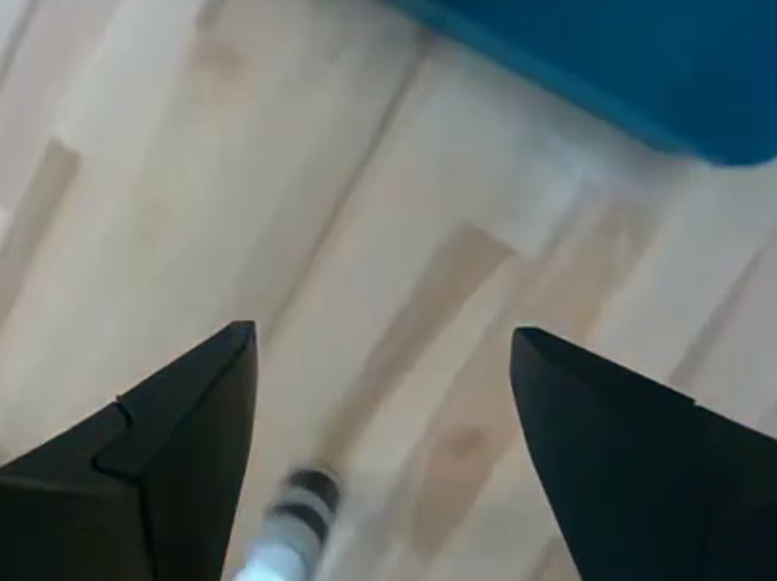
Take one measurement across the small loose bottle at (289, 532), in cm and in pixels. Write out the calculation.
Actual span ≈ 3.1 cm
Edges: (264, 519), (324, 550)
Span in the image = √((324 - 264)² + (550 - 519)²) = 68 px
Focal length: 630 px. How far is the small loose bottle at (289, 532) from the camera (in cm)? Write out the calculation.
Depth = focal length · actual span / span in the image = 630 · 3.1 / 68 = 28.7 cm
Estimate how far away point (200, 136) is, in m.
0.345
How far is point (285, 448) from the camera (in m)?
0.349
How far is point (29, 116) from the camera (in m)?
0.362
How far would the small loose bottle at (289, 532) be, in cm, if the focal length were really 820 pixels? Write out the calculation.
Depth = focal length · actual span / span in the image = 820 · 3.1 / 68 = 37.4 cm
